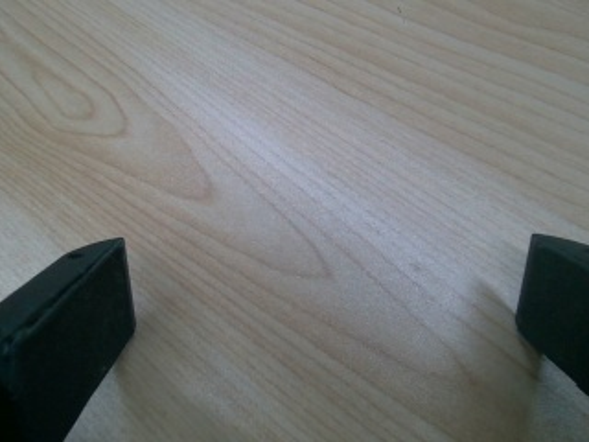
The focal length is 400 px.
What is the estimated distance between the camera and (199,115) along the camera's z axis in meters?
0.13

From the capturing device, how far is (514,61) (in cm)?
13.8

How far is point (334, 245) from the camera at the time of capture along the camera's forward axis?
106 millimetres

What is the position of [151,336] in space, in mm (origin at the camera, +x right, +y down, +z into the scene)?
(-34, 28, 95)

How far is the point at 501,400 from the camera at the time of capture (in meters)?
0.09

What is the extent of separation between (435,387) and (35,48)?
0.17 m

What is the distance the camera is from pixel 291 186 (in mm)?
114

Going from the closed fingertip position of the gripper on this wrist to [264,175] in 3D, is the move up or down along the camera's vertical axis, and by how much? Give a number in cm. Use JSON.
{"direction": "up", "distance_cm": 1.9}

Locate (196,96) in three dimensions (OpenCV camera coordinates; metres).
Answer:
(-0.032, -0.040, 0.129)

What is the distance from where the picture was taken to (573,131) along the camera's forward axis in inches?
4.90

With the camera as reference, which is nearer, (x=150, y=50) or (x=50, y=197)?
(x=50, y=197)

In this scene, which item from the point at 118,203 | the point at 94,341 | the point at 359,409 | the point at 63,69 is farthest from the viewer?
the point at 63,69

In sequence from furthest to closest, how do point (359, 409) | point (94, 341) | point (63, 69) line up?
point (63, 69), point (359, 409), point (94, 341)

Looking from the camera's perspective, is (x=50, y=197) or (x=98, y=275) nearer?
(x=98, y=275)

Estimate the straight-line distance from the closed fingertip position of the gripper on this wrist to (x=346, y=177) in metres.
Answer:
0.02

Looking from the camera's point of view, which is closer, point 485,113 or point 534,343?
point 534,343

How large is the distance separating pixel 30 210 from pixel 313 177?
80 mm

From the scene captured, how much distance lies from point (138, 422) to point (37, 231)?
5.8 cm

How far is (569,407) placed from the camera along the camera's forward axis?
0.294 ft

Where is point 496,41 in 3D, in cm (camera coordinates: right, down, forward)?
(7.1, -6.4, 14.2)

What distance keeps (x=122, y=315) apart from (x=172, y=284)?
0.92 inches

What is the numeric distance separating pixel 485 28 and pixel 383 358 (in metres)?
0.12

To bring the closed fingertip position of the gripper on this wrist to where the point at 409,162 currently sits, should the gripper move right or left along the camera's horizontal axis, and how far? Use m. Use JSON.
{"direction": "right", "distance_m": 0.027}

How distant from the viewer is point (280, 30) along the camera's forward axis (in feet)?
0.47

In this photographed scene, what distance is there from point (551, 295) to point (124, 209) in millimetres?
103

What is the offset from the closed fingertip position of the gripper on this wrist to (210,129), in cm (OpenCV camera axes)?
(-3.2, -3.5, 1.0)

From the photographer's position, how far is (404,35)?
143 mm
